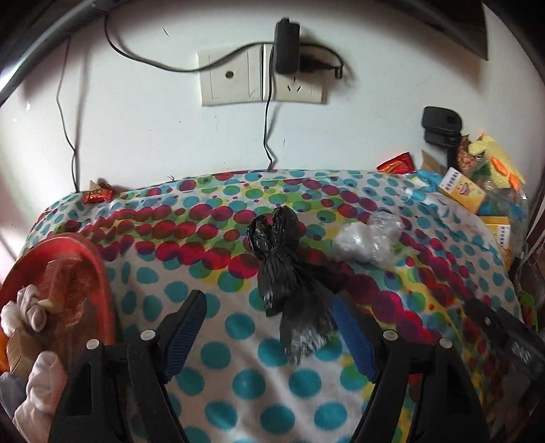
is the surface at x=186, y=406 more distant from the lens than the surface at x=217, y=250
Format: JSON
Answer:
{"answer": false}
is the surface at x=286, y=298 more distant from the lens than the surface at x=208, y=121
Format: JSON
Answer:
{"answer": false}
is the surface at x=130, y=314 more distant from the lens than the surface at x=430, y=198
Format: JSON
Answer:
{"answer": false}
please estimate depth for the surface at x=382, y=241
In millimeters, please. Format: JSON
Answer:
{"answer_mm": 180}
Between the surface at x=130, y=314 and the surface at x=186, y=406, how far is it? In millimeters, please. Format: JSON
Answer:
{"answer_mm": 99}
